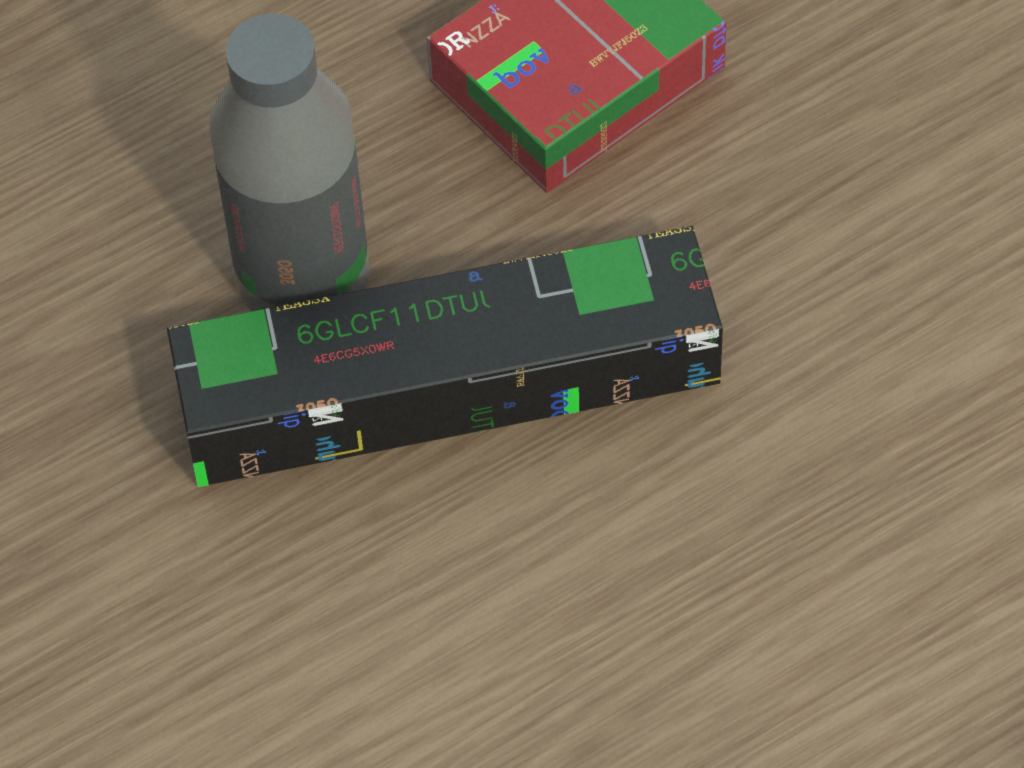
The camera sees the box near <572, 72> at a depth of 4.2 feet.
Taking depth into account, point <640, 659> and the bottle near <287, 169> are 0.7 feet apart.
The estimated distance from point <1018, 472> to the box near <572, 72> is 0.7 feet.
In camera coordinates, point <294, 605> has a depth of 4.0 feet.
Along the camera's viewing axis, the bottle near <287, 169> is 3.9 feet out.
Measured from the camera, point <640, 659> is 3.9 feet away.
